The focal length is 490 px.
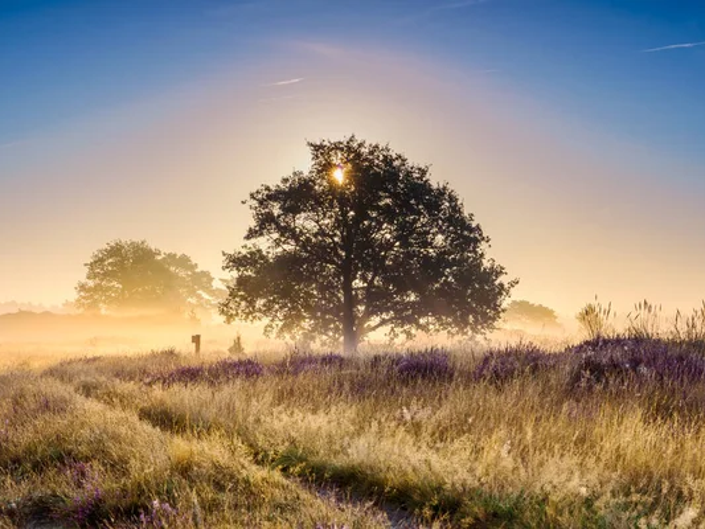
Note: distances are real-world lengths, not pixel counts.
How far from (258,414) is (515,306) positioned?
6491 cm

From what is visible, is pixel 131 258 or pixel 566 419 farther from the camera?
pixel 131 258

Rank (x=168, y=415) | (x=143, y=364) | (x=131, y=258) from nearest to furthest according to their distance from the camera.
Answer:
1. (x=168, y=415)
2. (x=143, y=364)
3. (x=131, y=258)

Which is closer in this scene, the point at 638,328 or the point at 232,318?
the point at 638,328

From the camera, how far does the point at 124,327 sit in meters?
56.2

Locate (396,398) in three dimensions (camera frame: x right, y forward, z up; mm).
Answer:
(663, 7490, -2044)

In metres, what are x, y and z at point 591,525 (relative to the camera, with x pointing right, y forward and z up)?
(1.64, 3.39, -1.79)

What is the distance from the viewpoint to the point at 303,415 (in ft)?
21.0

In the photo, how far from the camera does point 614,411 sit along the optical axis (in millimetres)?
6168

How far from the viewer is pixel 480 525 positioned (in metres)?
3.65

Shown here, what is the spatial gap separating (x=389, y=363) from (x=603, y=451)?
19.1 ft

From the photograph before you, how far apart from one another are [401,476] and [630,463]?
6.72ft

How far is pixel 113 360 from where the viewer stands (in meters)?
16.5

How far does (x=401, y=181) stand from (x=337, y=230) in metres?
3.66

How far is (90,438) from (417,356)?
22.4ft

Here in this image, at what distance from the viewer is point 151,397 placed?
815 centimetres

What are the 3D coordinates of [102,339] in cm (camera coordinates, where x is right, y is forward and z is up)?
(-2328, 4531, -696)

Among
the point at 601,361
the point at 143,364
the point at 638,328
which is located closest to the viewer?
the point at 601,361

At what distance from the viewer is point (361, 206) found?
22.1m

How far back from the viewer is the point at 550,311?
6762 centimetres

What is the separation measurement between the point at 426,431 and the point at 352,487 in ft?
4.94

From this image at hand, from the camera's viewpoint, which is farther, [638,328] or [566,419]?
[638,328]

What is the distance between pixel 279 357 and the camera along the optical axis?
1296cm
